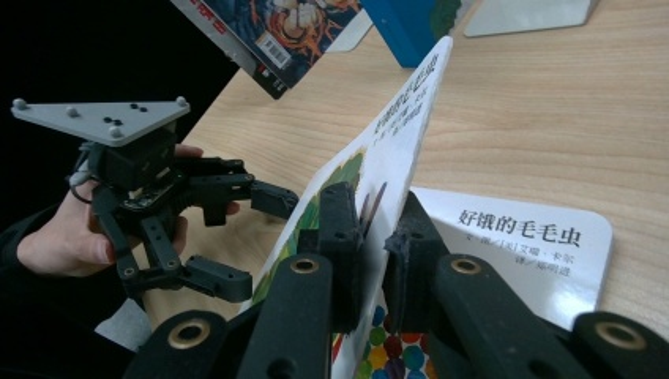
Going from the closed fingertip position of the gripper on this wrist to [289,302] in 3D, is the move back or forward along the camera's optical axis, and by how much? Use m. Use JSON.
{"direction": "back", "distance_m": 0.052}

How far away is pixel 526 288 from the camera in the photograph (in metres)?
0.145

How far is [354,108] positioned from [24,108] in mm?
227

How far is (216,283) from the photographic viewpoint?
0.647ft

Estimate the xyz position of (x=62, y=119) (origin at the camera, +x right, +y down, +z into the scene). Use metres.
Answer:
(-0.160, -0.041, 0.201)

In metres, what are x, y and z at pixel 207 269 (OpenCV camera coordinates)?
(-0.073, 0.046, 0.198)

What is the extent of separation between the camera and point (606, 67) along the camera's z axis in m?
0.178

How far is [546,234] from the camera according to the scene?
0.150m

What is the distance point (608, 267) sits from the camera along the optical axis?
134mm

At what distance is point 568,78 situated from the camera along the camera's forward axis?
189 millimetres

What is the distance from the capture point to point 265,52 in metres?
0.386

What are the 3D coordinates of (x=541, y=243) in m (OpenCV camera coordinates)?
(0.091, 0.024, 0.149)

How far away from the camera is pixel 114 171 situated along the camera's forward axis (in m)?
0.217

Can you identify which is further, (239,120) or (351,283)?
(239,120)

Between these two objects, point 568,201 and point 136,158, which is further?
point 136,158

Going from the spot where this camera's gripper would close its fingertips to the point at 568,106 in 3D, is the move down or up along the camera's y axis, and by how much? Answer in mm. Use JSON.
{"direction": "up", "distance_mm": 50}

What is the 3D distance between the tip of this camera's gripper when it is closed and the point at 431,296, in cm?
4.2

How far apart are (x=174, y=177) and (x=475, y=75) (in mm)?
227

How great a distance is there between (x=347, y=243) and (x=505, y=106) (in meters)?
0.174

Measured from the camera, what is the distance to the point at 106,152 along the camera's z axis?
0.210m

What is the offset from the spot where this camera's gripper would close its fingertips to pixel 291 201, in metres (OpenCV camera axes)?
(-0.041, 0.003, 0.148)

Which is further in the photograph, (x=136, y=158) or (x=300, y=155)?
(x=300, y=155)

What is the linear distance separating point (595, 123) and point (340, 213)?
0.152 meters

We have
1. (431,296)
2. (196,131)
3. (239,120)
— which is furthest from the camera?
(196,131)

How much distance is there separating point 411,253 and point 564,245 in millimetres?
105

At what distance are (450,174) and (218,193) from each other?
167mm

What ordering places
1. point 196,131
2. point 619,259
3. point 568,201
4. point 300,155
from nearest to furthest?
point 619,259
point 568,201
point 300,155
point 196,131
